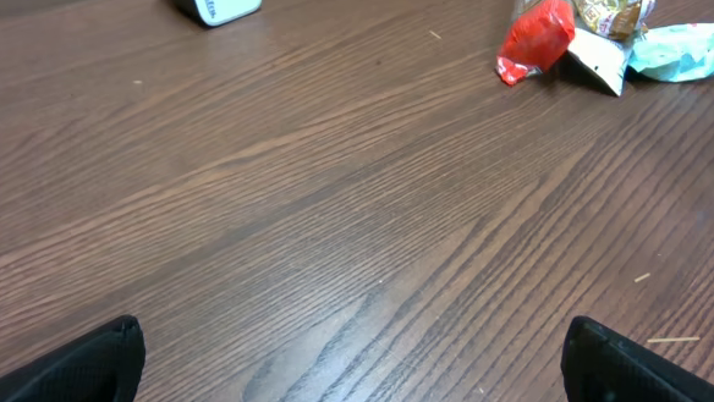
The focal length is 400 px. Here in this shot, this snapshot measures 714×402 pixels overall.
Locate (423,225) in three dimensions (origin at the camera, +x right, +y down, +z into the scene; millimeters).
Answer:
(48, 17, 288)

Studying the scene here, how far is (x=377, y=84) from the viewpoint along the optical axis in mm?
398

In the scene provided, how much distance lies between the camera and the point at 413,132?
13.90 inches

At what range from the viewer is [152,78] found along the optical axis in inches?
15.31

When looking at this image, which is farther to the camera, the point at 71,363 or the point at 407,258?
the point at 407,258

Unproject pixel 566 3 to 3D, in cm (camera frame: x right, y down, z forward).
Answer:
(20.9, -19.8, 39.7)

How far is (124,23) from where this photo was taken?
0.457 m

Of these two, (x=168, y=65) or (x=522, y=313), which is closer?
(x=522, y=313)

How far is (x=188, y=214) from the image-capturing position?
0.930 ft

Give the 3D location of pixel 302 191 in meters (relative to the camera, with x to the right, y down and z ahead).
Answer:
(-0.042, -0.008, 0.303)

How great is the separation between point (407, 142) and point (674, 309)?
21.7 cm

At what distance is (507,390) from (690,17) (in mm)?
583

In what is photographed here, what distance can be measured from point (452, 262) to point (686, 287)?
154 millimetres

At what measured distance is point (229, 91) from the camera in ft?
1.250

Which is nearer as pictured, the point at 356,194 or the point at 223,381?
the point at 223,381

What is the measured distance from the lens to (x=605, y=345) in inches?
2.97

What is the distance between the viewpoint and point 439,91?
1.302ft

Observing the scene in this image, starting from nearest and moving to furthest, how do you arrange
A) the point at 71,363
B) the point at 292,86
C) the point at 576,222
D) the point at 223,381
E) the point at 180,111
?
the point at 71,363
the point at 223,381
the point at 576,222
the point at 180,111
the point at 292,86

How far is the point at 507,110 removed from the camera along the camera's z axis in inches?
14.99

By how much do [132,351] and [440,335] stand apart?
183mm

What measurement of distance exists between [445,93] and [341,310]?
0.250 metres

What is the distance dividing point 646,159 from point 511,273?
187mm

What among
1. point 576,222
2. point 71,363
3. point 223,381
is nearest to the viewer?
point 71,363
